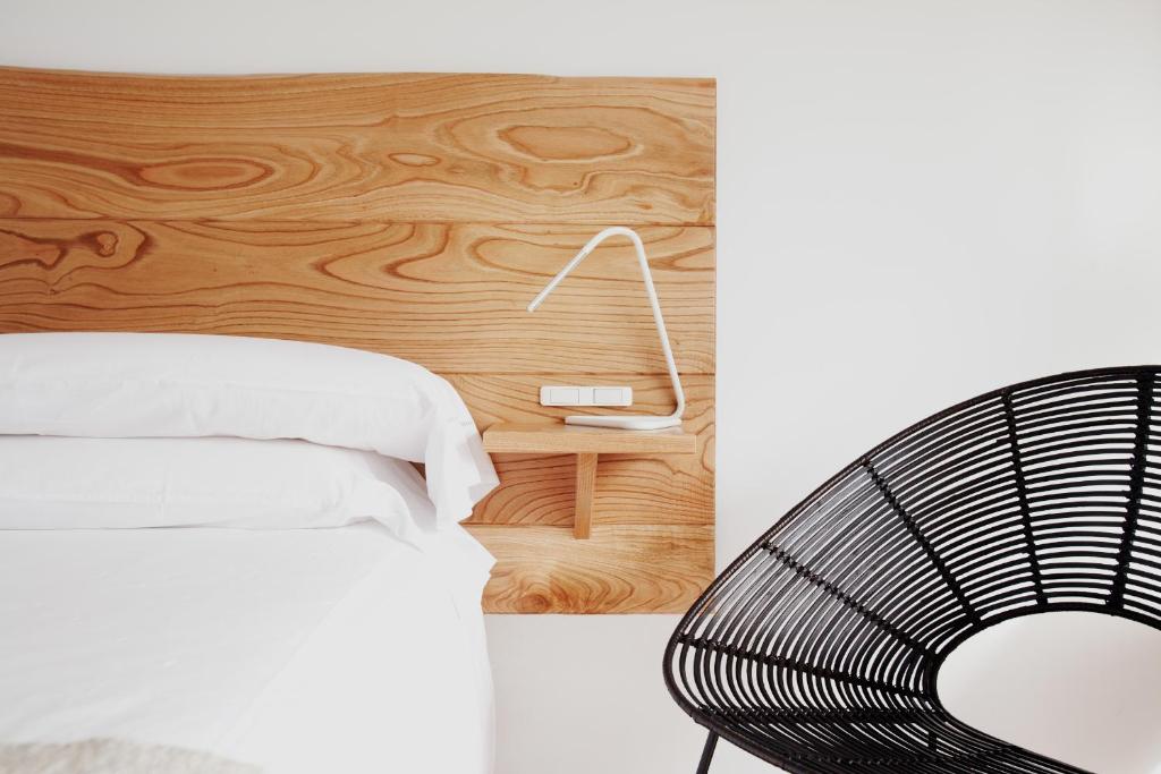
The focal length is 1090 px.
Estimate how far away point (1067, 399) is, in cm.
179.5
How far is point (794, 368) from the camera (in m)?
2.27
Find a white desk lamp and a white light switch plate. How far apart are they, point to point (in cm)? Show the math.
White desk lamp: at (661, 333), depth ≈ 215.3 cm
White light switch plate: at (585, 396), depth ≈ 220.8 cm
Difference in the image plane ≈ 19.4 cm
Depth difference = 220.8 - 215.3 = 5.5 cm
Straight-line distance = sqrt(difference in the image plane^2 + depth difference^2) = sqrt(19.4^2 + 5.5^2) = 20.2 cm
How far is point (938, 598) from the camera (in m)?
1.87
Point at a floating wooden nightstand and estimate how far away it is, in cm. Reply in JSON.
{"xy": [584, 452], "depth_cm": 201.7}
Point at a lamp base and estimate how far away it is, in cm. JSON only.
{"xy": [626, 422], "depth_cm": 204.7}
